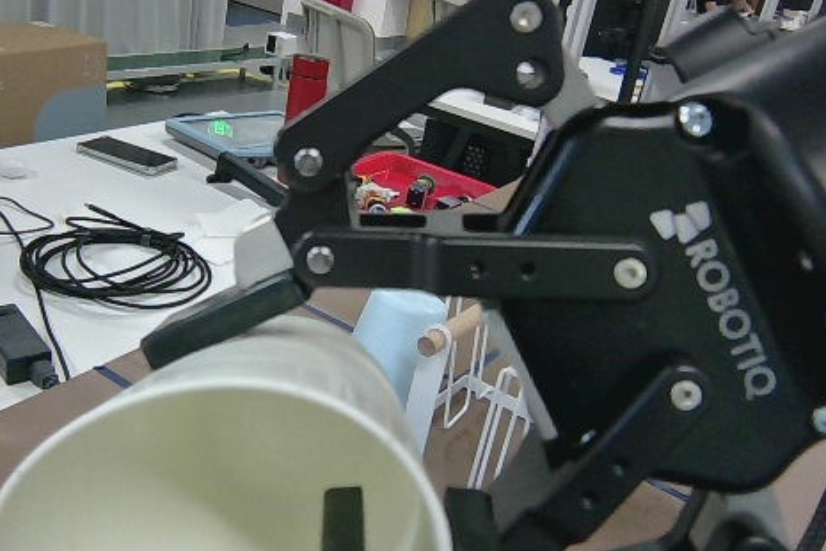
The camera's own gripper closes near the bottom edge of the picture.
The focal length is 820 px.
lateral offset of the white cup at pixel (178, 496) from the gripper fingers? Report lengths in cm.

6 centimeters to the left.

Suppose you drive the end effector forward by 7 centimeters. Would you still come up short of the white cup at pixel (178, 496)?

No.

